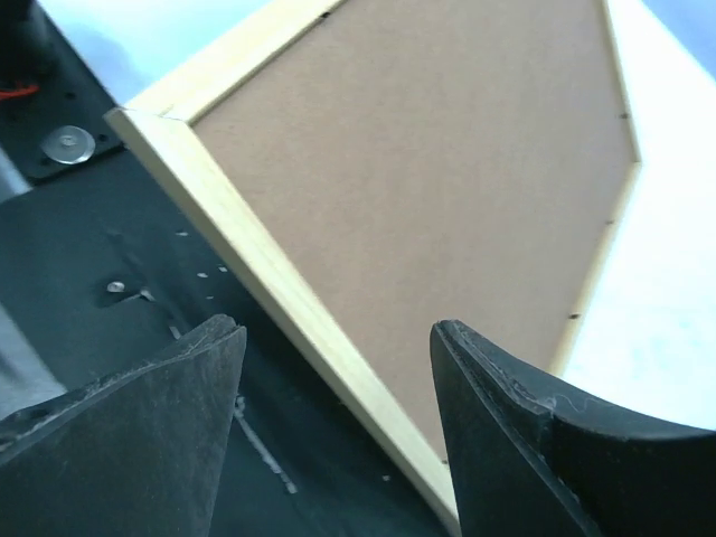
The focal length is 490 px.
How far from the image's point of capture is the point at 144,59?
380mm

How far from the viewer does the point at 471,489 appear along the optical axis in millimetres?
106

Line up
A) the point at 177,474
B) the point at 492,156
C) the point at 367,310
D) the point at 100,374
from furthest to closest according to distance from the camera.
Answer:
the point at 492,156 → the point at 100,374 → the point at 367,310 → the point at 177,474

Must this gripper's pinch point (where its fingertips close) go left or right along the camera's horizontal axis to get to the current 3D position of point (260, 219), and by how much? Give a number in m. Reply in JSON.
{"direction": "left", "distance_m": 0.031}

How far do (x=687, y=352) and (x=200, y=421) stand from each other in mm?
508

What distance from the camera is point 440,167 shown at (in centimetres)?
27.4

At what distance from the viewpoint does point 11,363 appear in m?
0.273

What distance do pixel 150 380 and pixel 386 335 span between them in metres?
0.162

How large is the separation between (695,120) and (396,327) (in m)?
0.607

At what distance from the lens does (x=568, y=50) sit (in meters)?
0.398

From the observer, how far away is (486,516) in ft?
0.319

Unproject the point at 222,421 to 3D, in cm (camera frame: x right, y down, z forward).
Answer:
(-3.6, 4.1, 12.8)

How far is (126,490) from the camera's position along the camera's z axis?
0.071 m

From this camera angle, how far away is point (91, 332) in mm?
293

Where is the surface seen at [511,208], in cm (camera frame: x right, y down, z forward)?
(10.6, -4.1, 33.7)

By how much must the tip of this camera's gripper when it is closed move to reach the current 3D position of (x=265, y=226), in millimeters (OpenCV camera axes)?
(-29, -34, 40)

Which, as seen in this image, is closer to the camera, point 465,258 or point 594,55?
point 465,258

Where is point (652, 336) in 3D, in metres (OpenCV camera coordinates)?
(0.278, 0.064, 0.462)

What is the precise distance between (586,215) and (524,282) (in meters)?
0.133

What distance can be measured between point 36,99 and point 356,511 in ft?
1.165

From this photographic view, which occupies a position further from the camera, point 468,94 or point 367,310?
point 468,94

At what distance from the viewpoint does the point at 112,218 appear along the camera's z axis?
32.4 cm

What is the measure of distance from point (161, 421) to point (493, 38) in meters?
0.312

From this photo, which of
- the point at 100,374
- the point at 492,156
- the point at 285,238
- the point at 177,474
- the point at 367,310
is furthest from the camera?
the point at 492,156

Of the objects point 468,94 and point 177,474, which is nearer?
point 177,474

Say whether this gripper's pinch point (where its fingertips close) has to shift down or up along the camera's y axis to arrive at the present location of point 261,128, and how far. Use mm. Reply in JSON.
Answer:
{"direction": "up", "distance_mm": 73}

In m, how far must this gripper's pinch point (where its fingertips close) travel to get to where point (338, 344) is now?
0.063
